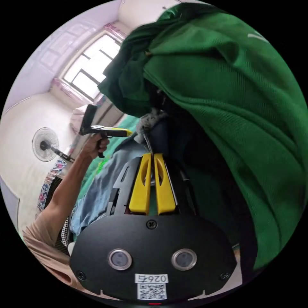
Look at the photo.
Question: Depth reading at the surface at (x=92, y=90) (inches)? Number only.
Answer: 91.1

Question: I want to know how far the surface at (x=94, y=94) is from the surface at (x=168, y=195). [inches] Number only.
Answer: 158.3

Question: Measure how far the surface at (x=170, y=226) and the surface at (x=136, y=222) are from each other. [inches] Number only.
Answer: 0.8

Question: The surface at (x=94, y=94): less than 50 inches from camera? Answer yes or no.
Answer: No

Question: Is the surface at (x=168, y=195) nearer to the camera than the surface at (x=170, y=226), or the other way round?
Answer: surface at (x=170, y=226)

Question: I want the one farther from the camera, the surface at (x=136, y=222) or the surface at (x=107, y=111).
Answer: surface at (x=107, y=111)

